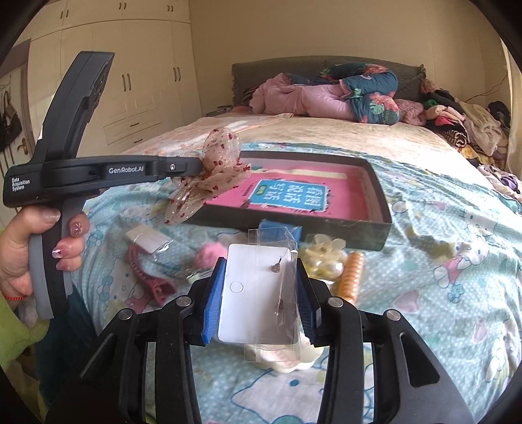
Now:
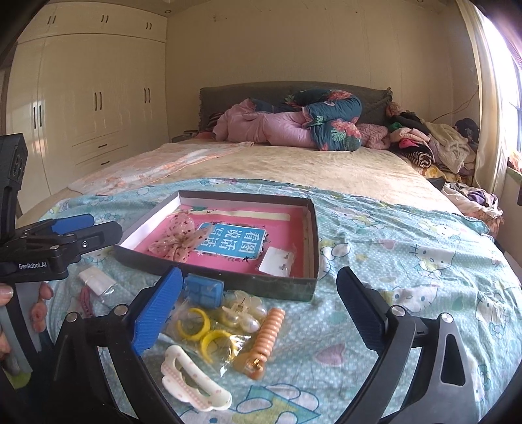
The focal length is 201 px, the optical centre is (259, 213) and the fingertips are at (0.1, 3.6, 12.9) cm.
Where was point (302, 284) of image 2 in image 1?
[378, 229]
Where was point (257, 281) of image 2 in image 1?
[336, 225]
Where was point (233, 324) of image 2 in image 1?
[314, 269]
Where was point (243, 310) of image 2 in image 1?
[328, 252]
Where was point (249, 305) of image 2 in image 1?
[332, 248]
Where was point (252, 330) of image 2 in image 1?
[335, 275]
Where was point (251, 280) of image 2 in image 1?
[329, 225]
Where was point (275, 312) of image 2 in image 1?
[356, 256]
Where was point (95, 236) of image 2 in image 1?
[181, 163]
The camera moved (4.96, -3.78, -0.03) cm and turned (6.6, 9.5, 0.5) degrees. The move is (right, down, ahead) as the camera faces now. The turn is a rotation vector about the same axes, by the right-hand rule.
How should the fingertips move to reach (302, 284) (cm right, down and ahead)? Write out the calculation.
Same point in image 1: (378, 229)
Lens distortion: too large to triangulate
Depth ≈ 20.6 cm
Right of the camera ≈ 4.7 cm
Down from the camera ≈ 7.7 cm
Offset = (right, down, depth) − fingertips = (4.7, 7.7, 20.6) − (0.1, 3.6, 12.9) = (4.6, 4.1, 7.7) cm
Would the fingertips close on that exact spot? no
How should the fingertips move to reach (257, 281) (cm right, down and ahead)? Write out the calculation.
Same point in image 1: (336, 225)
Lens distortion: too large to triangulate
Depth ≈ 21.2 cm
Right of the camera ≈ -0.2 cm
Down from the camera ≈ 7.4 cm
Offset = (right, down, depth) − fingertips = (-0.2, 7.4, 21.2) − (0.1, 3.6, 12.9) = (-0.3, 3.8, 8.3) cm
Would the fingertips close on that exact spot? no
